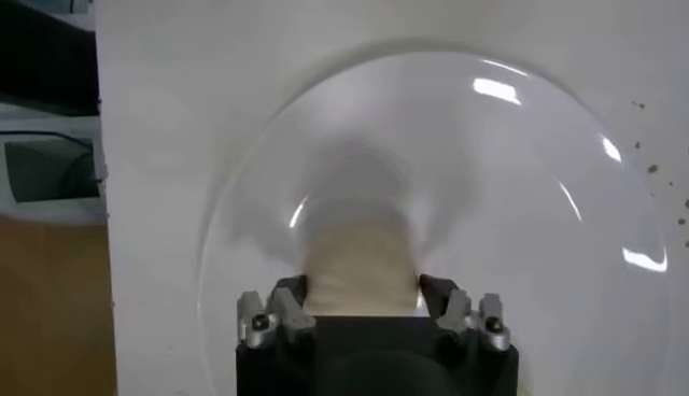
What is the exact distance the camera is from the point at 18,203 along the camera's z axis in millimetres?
752

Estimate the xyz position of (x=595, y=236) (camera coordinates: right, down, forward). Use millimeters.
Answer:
(182, 27, 257)

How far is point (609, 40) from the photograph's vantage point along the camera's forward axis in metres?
0.272

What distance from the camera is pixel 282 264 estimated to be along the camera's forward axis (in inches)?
9.52

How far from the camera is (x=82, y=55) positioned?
25.84 inches

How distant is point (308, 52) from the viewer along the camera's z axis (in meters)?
0.254

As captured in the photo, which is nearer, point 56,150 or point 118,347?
point 118,347

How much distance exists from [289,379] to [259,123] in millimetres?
176

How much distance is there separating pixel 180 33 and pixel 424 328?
0.250 metres

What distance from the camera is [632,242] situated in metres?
0.256

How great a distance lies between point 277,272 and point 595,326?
23.4cm

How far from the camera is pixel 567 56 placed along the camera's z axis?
0.882ft

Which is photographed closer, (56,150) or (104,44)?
(104,44)

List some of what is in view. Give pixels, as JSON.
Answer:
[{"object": "pale bun", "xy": [362, 269]}]

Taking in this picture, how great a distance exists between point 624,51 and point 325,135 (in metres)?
0.244

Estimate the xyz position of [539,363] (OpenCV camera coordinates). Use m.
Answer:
(0.139, 0.119, 0.254)

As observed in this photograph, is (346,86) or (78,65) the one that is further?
(78,65)

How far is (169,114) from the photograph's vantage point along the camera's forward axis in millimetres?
246
